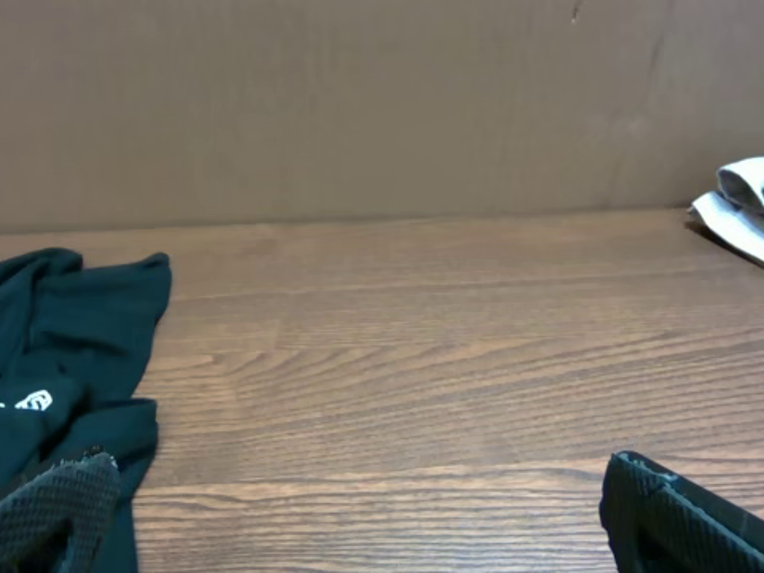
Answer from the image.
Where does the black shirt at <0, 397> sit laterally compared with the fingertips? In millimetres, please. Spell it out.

Two hundred six millimetres left.

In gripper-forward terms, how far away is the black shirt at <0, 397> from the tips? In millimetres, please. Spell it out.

One hundred sixty-six millimetres.

